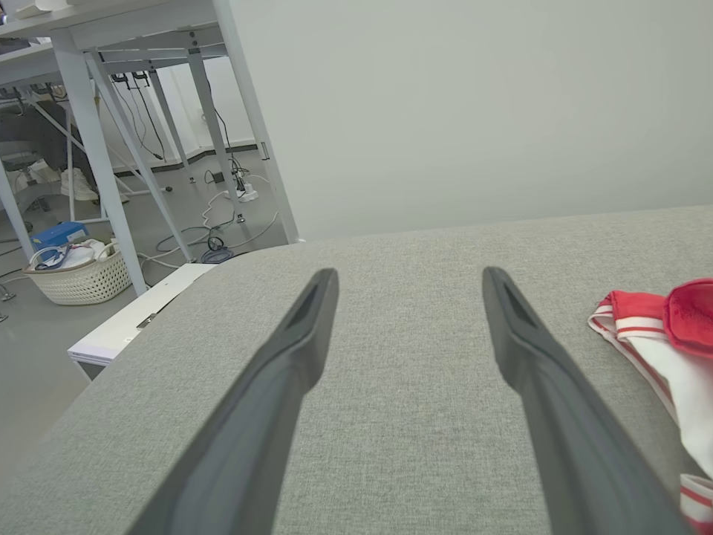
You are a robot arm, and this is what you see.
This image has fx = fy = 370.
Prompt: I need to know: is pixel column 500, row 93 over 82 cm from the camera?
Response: No.

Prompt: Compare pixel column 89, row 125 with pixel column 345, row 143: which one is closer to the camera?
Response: pixel column 345, row 143

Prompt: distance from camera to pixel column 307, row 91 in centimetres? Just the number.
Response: 64.5

